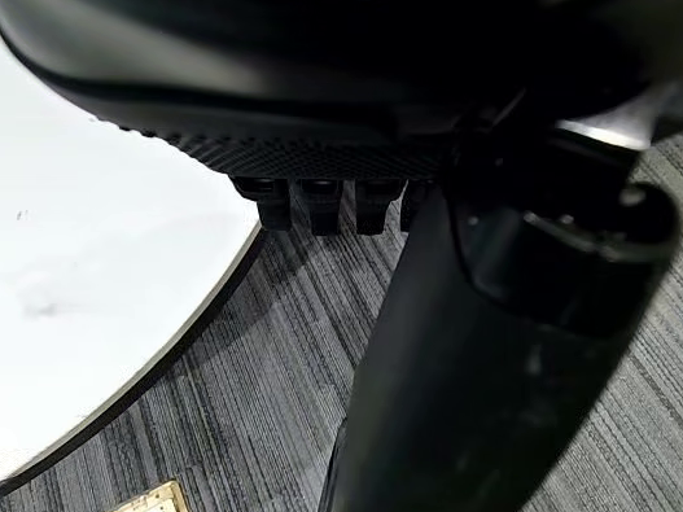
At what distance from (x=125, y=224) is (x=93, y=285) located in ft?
0.159

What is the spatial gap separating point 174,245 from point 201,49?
0.254m

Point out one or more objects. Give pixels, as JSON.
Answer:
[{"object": "white round table", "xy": [43, 211]}]

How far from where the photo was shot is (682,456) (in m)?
0.520

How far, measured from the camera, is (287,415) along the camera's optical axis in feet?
1.976

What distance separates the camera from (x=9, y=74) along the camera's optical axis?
35.6 centimetres

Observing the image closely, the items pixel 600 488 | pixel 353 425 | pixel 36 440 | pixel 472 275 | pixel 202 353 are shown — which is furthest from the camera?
pixel 202 353

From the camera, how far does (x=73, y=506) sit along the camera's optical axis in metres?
0.585

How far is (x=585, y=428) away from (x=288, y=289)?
0.497 m

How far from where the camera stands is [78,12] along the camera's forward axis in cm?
4.8

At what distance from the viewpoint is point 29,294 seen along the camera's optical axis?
0.276m

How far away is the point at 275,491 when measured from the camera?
0.563 metres

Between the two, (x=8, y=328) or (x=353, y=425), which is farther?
(x=8, y=328)

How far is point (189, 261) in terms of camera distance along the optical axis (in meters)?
0.277

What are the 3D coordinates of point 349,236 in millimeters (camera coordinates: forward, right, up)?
(709, 15, 33)

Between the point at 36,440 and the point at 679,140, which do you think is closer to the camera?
the point at 36,440

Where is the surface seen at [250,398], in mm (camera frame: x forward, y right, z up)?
(618, -144, -229)

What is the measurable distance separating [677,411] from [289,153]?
0.719m
